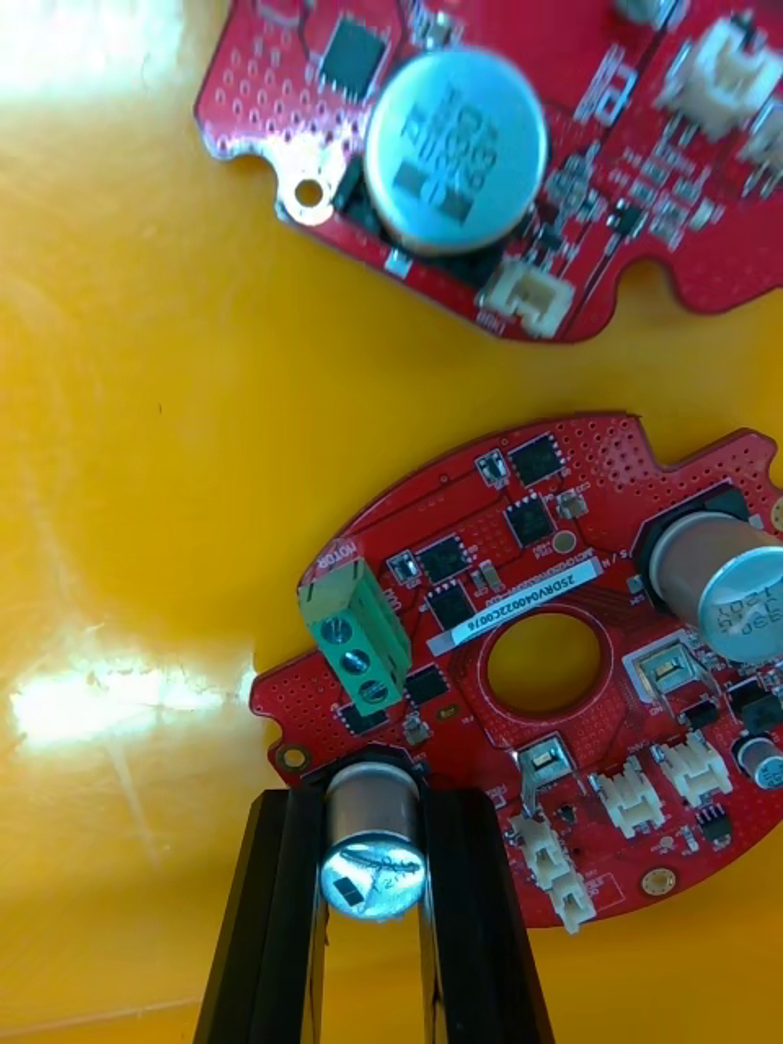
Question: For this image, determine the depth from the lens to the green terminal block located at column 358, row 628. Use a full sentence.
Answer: Along the camera's viewing axis, the green terminal block located at column 358, row 628 is 8.6 centimetres out.

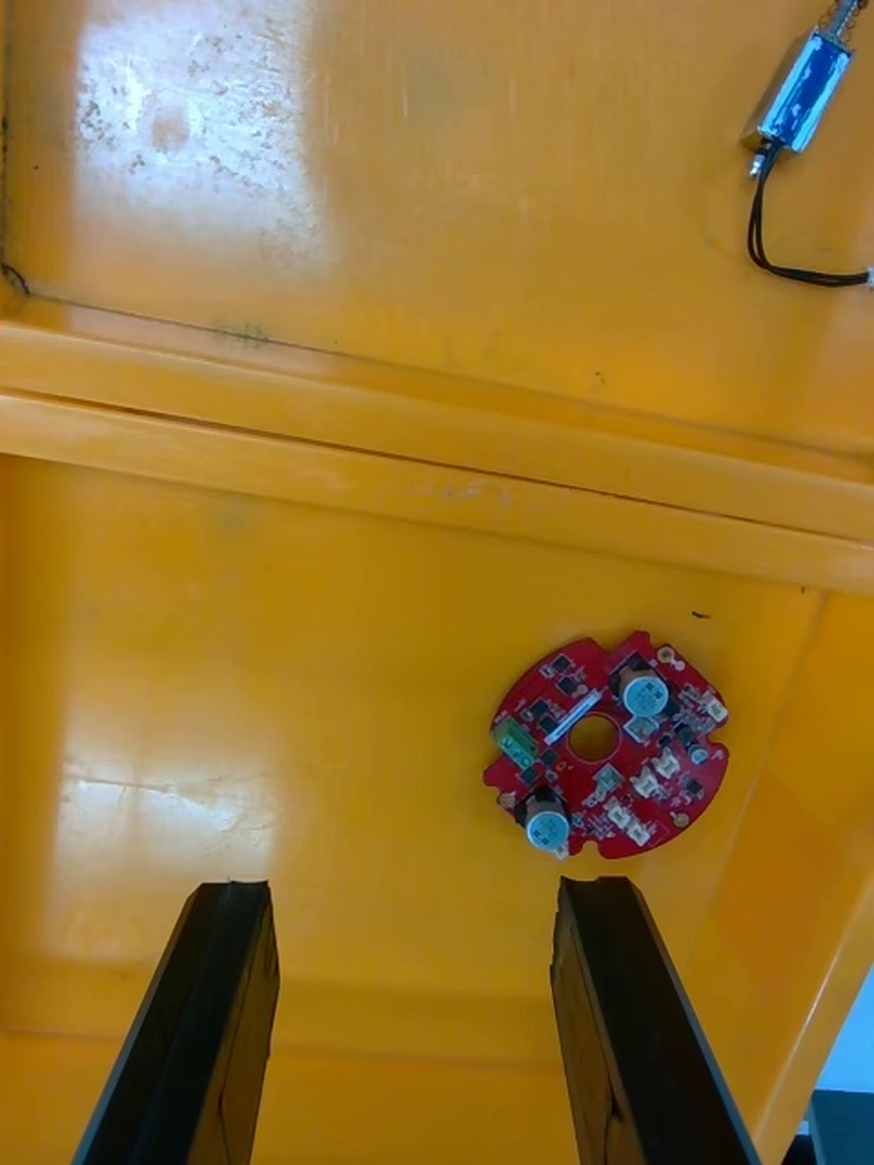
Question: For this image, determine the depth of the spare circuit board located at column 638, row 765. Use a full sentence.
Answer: Along the camera's viewing axis, the spare circuit board located at column 638, row 765 is 27.6 centimetres out.

